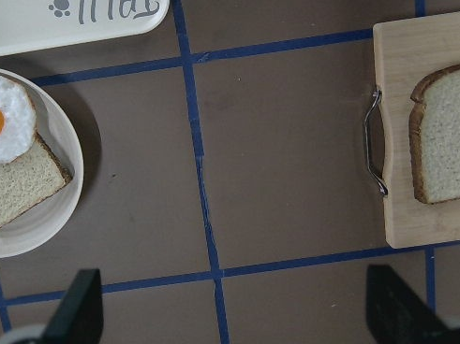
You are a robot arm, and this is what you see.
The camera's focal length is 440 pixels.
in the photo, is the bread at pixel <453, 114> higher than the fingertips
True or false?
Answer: true
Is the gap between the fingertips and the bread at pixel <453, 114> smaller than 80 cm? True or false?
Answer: true
